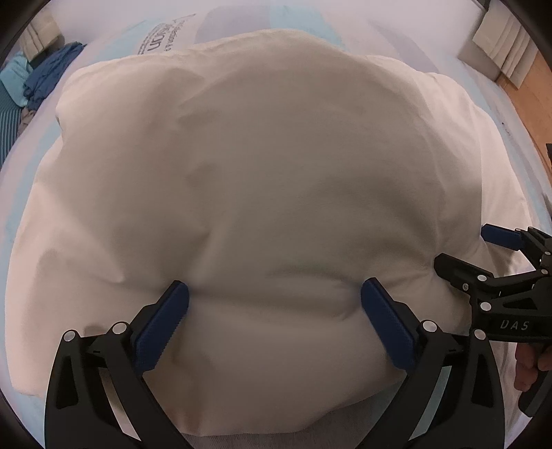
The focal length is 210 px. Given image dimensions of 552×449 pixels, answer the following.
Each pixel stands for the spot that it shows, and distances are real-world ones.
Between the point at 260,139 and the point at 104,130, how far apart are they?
0.419 feet

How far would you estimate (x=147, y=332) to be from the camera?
64 millimetres

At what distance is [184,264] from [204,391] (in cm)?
7.8

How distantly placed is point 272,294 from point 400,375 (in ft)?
0.357

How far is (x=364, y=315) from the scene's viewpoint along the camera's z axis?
0.109 m

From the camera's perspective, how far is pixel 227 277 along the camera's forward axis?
0.107m

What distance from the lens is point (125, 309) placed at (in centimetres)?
9.5

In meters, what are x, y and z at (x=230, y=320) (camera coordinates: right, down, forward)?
(-0.023, 0.049, 0.103)

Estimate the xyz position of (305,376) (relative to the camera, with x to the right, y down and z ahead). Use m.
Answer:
(0.018, 0.084, 0.097)

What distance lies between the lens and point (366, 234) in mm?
116

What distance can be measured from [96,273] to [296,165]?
14.5cm

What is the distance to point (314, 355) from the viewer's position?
100 millimetres

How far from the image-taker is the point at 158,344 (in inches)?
2.71

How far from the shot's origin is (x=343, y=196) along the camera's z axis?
11.7 cm

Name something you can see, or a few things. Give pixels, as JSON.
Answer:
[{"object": "cream cloth", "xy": [259, 155]}, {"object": "bed", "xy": [345, 37]}]
